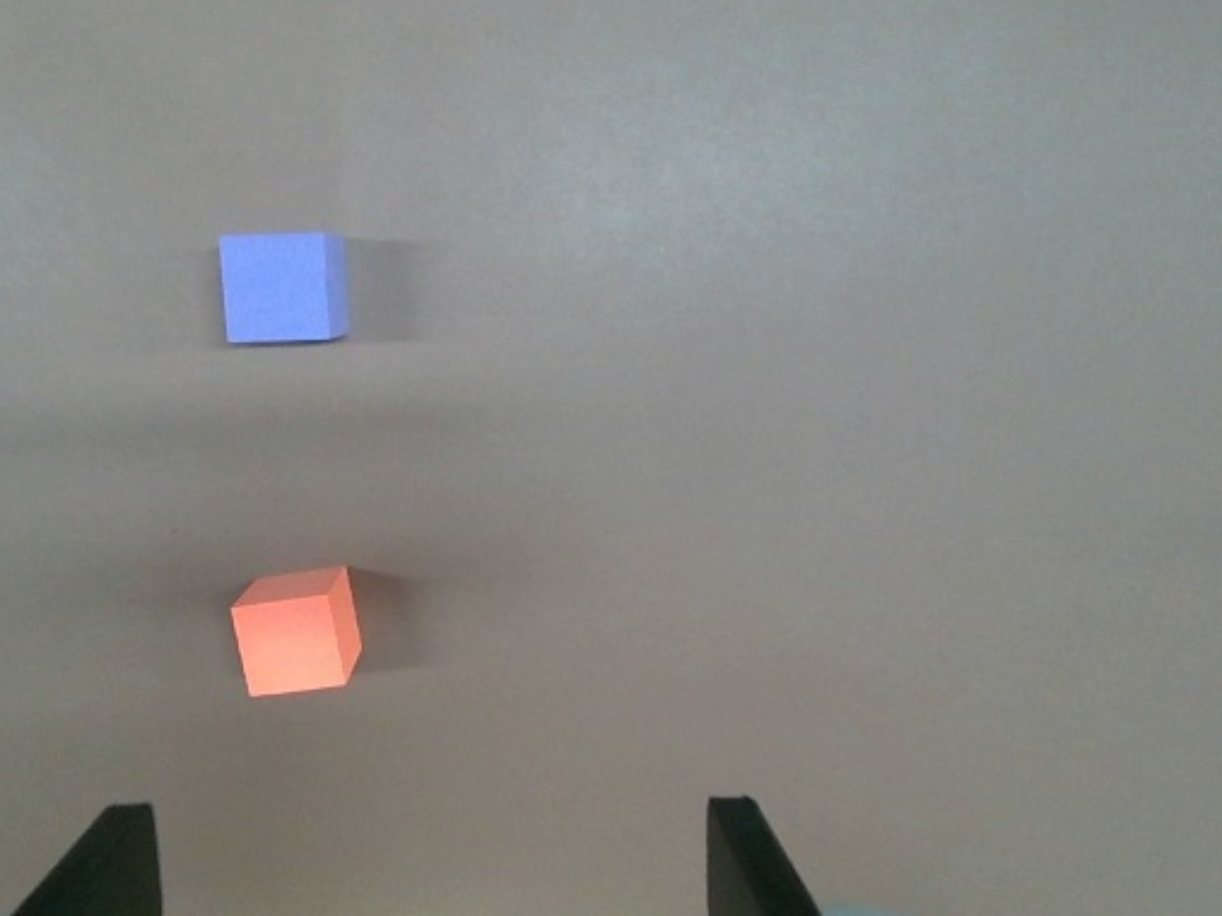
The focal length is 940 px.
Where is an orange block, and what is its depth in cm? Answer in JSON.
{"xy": [292, 618], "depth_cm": 57.0}
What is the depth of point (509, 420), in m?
0.598
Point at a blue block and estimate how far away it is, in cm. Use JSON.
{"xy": [283, 280], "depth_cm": 52.3}
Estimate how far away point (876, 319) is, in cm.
57.6
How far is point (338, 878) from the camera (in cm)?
67.3
